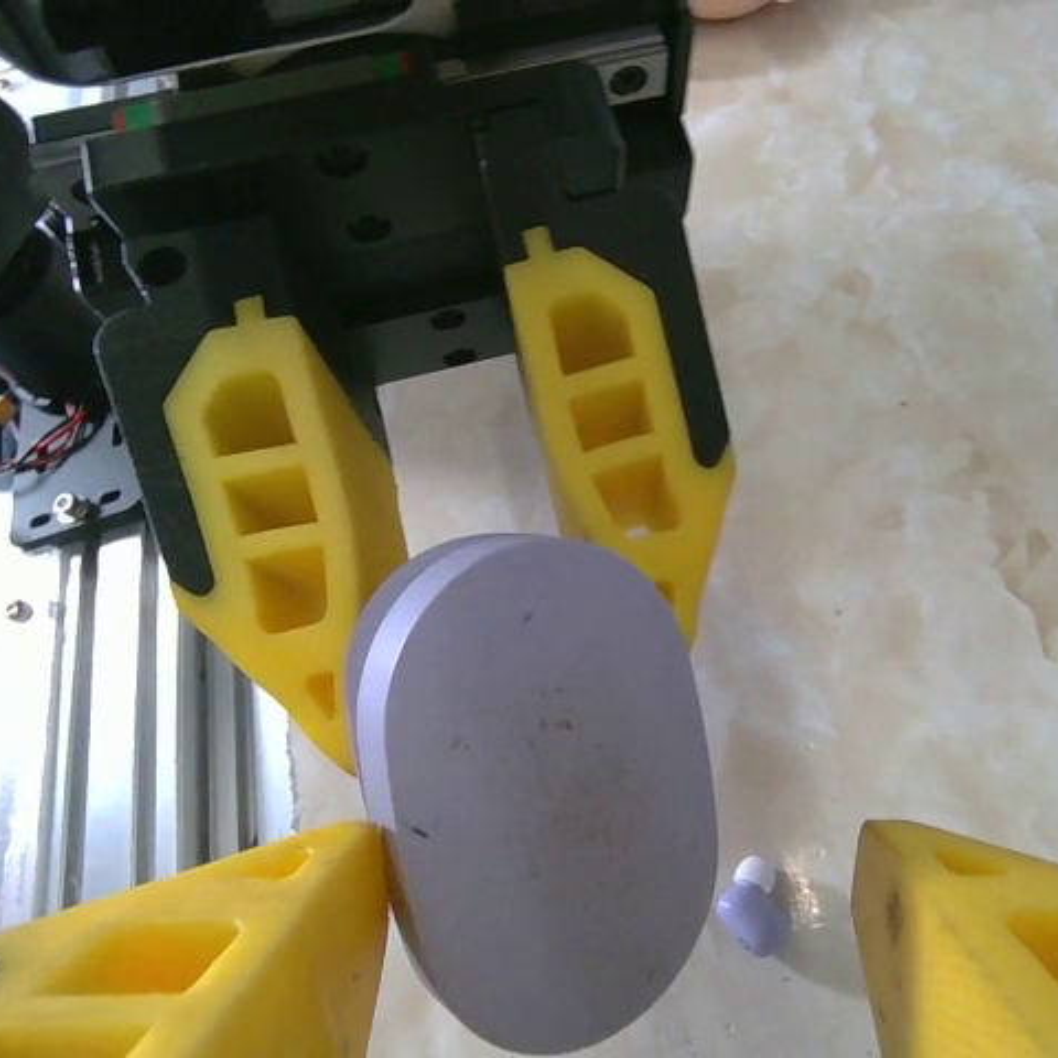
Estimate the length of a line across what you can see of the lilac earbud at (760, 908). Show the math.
Actual size ≈ 2.1 cm
Endpoints: (734, 882), (787, 935)
Size in pixels = √((787 − 734)² + (935 − 882)²) = 75 px
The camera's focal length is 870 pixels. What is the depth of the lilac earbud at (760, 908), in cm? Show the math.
Depth = focal length × actual size ÷ size in pixels = 870 × 2.1 ÷ 75 = 24.4 cm
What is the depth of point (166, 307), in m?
0.112
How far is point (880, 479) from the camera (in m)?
0.318
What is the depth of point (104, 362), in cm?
11.1
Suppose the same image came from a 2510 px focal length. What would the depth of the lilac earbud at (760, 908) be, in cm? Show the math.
Depth = focal length × actual size ÷ size in pixels = 2510 × 2.1 ÷ 75 = 70.3 cm
